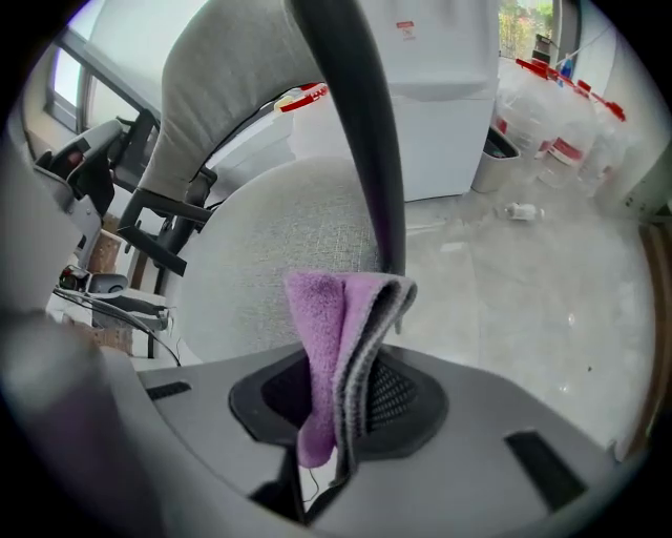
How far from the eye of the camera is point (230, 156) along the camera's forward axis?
738 mm

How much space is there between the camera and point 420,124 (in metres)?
0.315

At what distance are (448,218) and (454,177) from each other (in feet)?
0.504

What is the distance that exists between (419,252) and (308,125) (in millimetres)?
527

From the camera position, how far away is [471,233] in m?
0.481

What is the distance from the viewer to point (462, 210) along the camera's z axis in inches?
20.22

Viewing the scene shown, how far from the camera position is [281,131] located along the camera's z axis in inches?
25.07

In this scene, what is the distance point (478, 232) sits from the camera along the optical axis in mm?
471

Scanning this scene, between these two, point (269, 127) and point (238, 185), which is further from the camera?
point (238, 185)

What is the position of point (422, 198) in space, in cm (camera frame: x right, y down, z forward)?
(32.7, -26.7, 56.9)

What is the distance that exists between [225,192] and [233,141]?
0.386 m

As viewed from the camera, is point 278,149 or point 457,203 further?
point 278,149

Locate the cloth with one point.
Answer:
(339, 315)

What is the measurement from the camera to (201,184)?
567 mm

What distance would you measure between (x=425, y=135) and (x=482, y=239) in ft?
1.327

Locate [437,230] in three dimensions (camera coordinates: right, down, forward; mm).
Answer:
(359, -127, 533)

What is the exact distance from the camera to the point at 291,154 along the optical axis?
2.517ft

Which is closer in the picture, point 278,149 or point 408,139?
point 408,139
